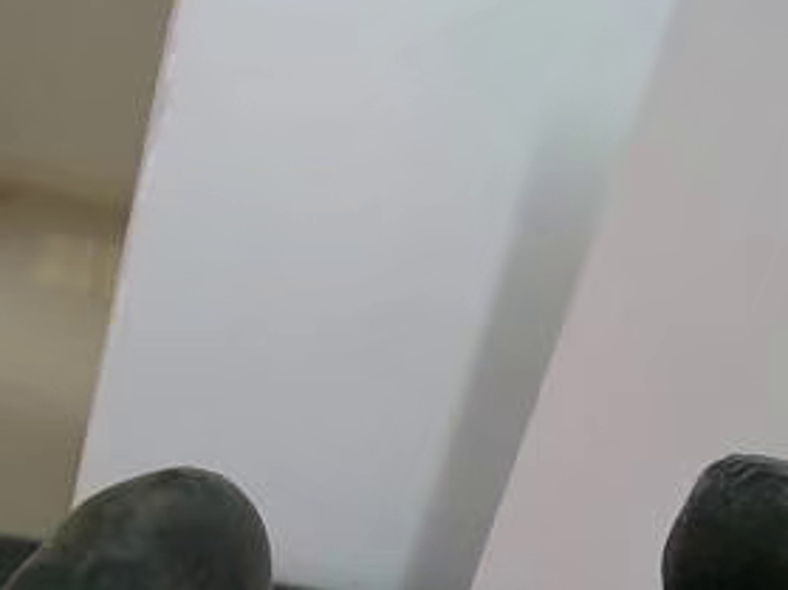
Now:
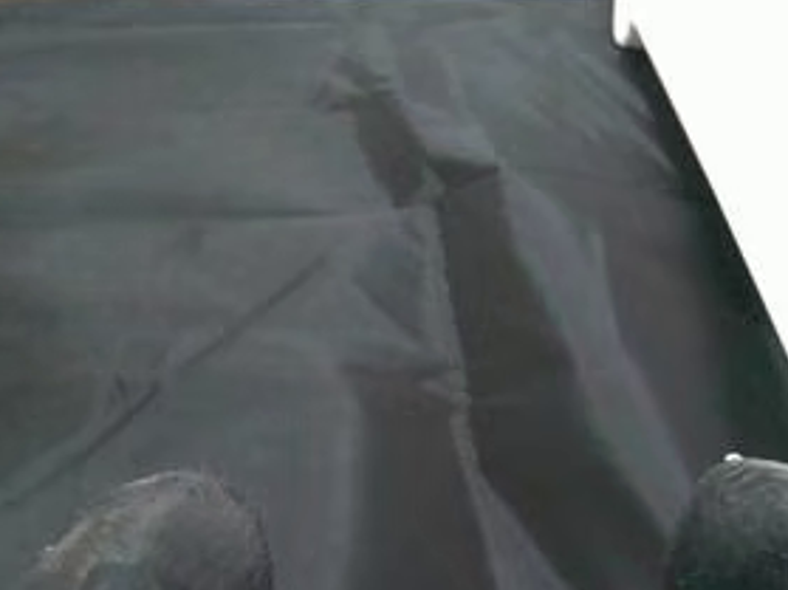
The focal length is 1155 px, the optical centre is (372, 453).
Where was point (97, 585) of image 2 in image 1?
on the gripper
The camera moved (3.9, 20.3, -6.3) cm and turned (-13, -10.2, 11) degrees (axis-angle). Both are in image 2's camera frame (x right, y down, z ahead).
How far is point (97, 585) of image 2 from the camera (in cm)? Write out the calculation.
Match in image 1: it moves with the camera, so can't triangulate
Estimated depth ≈ 7.5 cm
